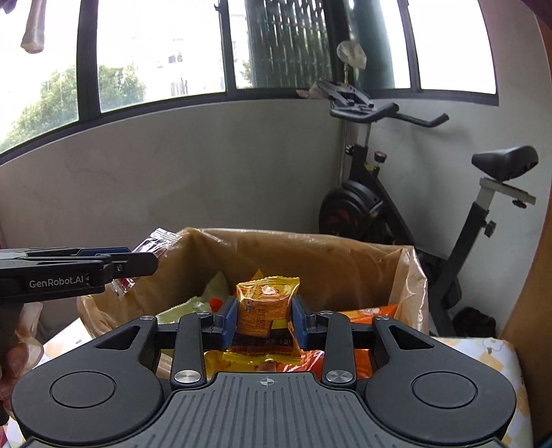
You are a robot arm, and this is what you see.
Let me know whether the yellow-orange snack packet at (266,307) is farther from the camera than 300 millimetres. no
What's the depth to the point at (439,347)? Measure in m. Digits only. 0.062
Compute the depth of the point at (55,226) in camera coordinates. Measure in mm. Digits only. 877
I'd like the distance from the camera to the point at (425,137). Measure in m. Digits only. 0.932
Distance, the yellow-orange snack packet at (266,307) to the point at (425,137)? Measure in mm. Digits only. 1183
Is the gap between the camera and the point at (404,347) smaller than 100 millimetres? yes
